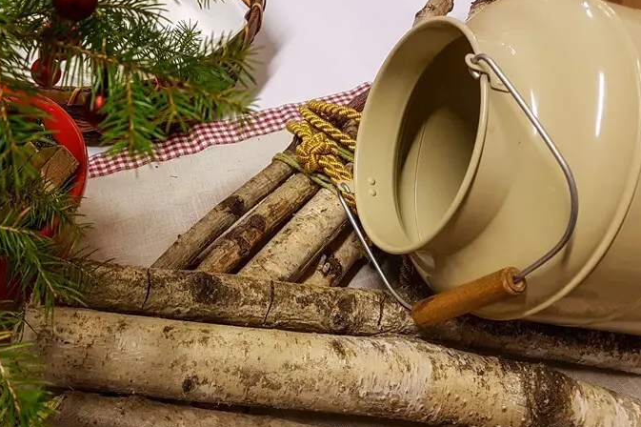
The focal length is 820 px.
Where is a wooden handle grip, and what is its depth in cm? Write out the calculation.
Pixel: (468, 297)
Endpoints: (412, 317), (523, 279)
Size in the image = √((523 - 412)² + (317 - 279)²) = 117 px
Physical size ≈ 9.2 cm
Depth = focal length · physical size / size in the image = 820 · 9.2 / 117 = 64.5 cm
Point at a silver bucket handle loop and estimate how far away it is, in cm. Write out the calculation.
Pixel: (546, 139)
Endpoints: (380, 276), (542, 126)
Size in the image = √((542 - 380)² + (276 - 126)²) = 221 px
Physical size ≈ 16.3 cm
Depth = focal length · physical size / size in the image = 820 · 16.3 / 221 = 60.5 cm
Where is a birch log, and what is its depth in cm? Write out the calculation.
Pixel: (223, 216)
Endpoints: (157, 267), (286, 164)
Size in the image = √((286 - 157)² + (267 - 164)²) = 165 px
Physical size ≈ 16.4 cm
Depth = focal length · physical size / size in the image = 820 · 16.4 / 165 = 81.5 cm
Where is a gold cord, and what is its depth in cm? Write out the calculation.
Pixel: (325, 144)
Endpoints: (316, 100), (351, 205)
Size in the image = √((351 - 316)² + (205 - 100)²) = 111 px
Physical size ≈ 11.5 cm
Depth = focal length · physical size / size in the image = 820 · 11.5 / 111 = 85.0 cm
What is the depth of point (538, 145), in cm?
60.8
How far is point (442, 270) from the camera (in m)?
0.70
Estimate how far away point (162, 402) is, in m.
0.67
